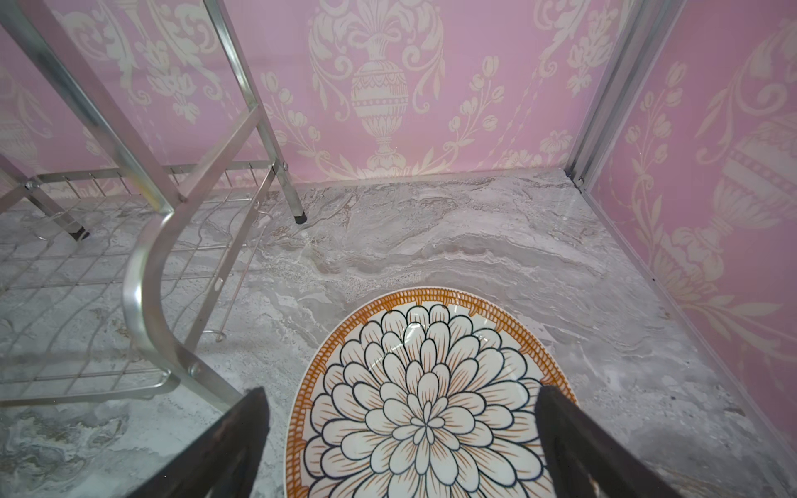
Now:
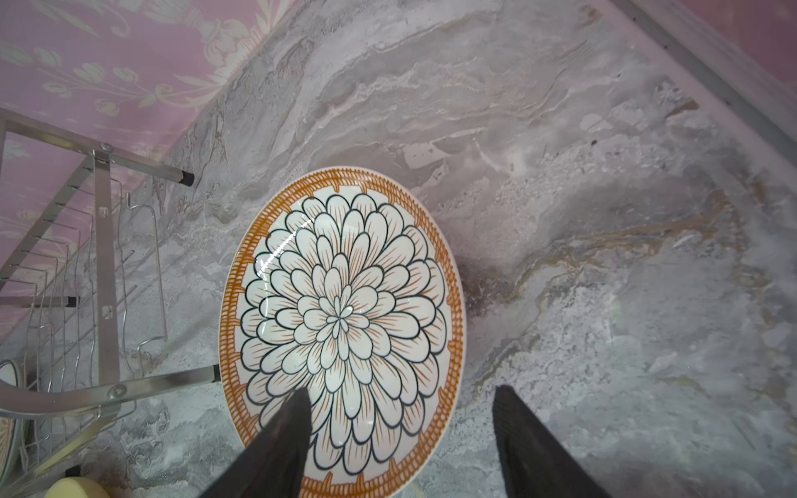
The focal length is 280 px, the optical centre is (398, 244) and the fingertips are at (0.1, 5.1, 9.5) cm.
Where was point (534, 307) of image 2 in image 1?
out of view
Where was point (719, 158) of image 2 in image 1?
[766, 461]
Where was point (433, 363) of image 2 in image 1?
out of view
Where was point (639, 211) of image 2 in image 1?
[712, 472]
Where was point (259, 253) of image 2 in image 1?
[372, 320]
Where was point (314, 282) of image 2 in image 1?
[408, 376]
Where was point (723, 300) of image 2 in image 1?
out of view
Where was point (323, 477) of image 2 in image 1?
out of view
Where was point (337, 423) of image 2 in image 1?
out of view
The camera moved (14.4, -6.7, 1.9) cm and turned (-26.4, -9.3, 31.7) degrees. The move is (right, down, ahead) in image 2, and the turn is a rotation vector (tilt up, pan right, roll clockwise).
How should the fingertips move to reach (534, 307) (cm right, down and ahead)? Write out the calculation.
Match in image 1: out of view, so can't triangulate
Estimated depth ~ 17.0 cm
Right of the camera ~ 8.2 cm
Down from the camera ~ 3.6 cm
From the fingertips = (right, down, depth) - fingertips = (8.2, 3.6, 17.0) - (0.1, 5.1, 9.5) = (8.1, -1.5, 7.5) cm
Between the fingers? no
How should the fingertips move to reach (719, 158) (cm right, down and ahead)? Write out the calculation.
Match in image 1: (766, 461)
Lens distortion: small
Without the rotation = (766, 461) rotated by (26.4, 9.3, -31.7) degrees = (925, 75)
Shift in x = 925 - 719 = 206 px
Pixels from centre = 925 - 398 = 527 px
Depth = (focal length * move right - pixels from centre * move ahead) / shift = (280 * 14.4 - 527 * 1.9) / 206 = (4032 - 1001.3) / 206 = 3030.7 / 206 = 14.7 cm
Right of the camera ~ 17.0 cm
Down from the camera ~ -4.2 cm
From the fingertips = (right, down, depth) - fingertips = (17.0, -4.2, 14.7) - (0.1, 5.1, 9.5) = (16.9, -9.3, 5.2) cm
Between the fingers? no
